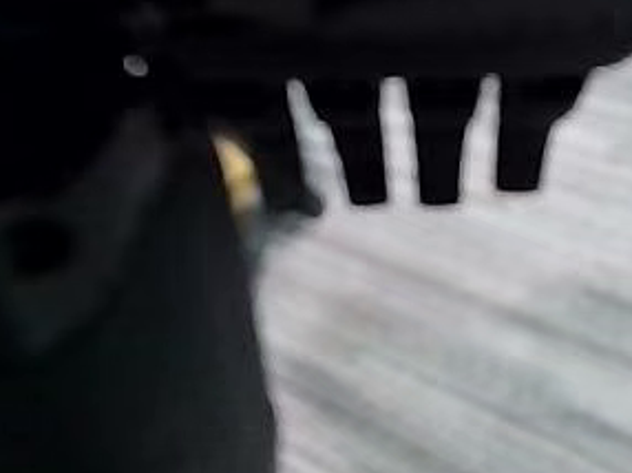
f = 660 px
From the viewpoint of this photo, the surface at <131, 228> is 2.9 inches away.
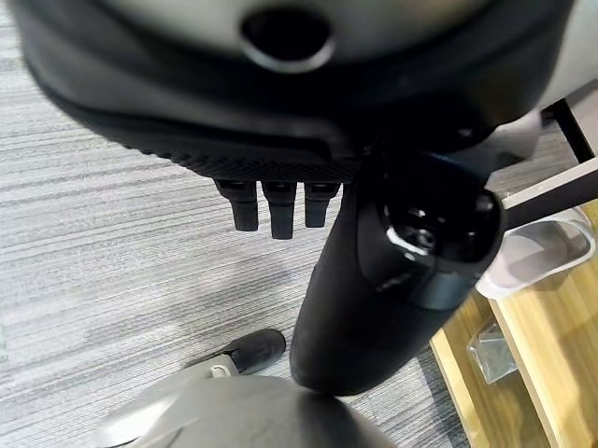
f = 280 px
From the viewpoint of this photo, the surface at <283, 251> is 21.9 inches away.
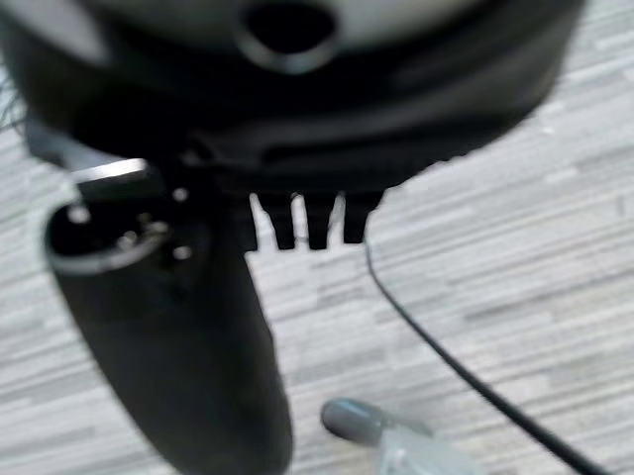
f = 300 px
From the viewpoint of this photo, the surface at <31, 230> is 35.6 inches away.
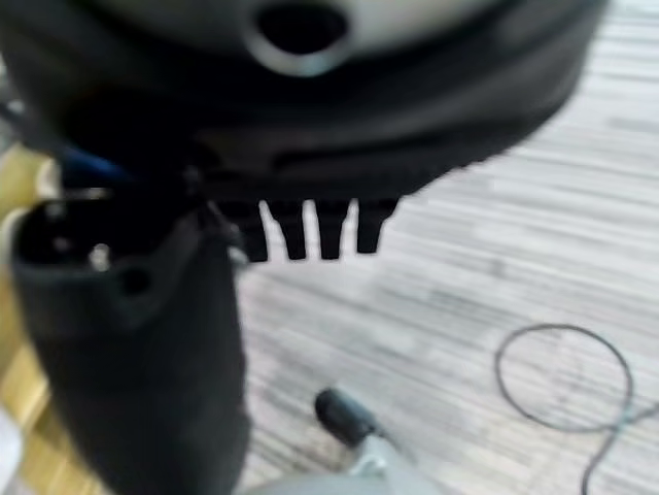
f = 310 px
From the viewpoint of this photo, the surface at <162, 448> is 2.9 inches away.
